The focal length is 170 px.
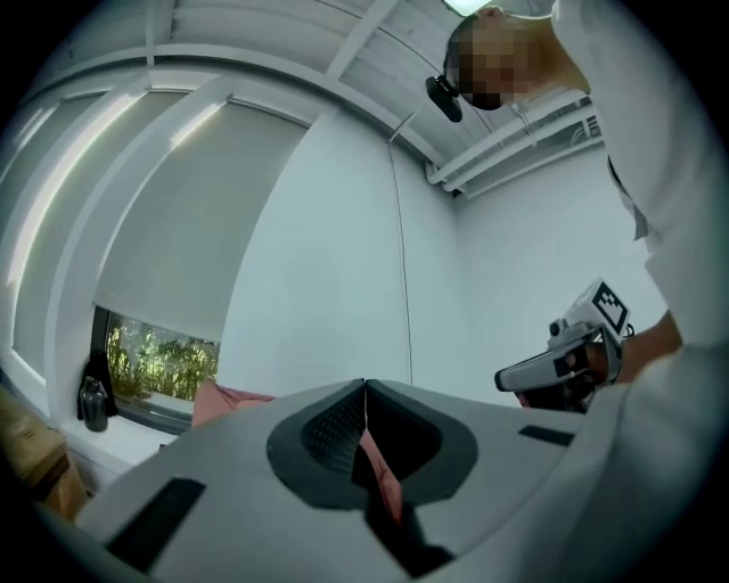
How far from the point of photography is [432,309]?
1042mm

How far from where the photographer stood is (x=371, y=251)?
2.855 ft

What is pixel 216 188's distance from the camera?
0.661m

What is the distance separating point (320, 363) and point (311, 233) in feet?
1.791

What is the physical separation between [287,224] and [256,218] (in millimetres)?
268

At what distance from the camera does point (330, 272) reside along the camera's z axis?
2.403 ft

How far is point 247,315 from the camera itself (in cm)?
52.7

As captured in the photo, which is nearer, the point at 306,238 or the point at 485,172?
the point at 306,238

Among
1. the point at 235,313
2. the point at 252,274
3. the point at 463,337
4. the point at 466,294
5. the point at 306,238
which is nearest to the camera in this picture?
the point at 235,313

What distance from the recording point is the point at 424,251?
1114mm

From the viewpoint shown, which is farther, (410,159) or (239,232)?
(410,159)

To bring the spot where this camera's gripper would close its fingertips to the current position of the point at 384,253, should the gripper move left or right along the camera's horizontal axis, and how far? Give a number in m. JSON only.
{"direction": "right", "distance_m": 0.106}

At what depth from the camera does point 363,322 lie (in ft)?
2.524

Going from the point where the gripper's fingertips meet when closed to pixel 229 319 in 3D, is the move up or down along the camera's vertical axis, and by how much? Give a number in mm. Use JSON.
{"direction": "down", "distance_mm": 40}

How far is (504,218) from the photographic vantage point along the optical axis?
1.182m

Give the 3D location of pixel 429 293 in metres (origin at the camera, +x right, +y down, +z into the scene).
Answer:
(0.426, 0.012, 1.058)

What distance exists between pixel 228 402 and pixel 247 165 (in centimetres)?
117.5

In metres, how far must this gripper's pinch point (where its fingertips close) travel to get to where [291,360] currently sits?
0.584

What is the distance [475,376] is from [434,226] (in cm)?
122.5

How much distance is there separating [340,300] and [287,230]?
0.368 metres

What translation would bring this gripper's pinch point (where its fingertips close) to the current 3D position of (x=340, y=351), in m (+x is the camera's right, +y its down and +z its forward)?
(-0.105, 0.195, 0.577)

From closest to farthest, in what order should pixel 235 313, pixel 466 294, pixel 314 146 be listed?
pixel 235 313 → pixel 314 146 → pixel 466 294

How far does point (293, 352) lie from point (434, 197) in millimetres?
1630

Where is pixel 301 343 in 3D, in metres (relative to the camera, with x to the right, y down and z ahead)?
(-0.235, 0.197, 0.616)

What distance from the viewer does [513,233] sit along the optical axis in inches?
43.57

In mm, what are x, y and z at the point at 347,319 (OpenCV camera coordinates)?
(-66, 121, 733)
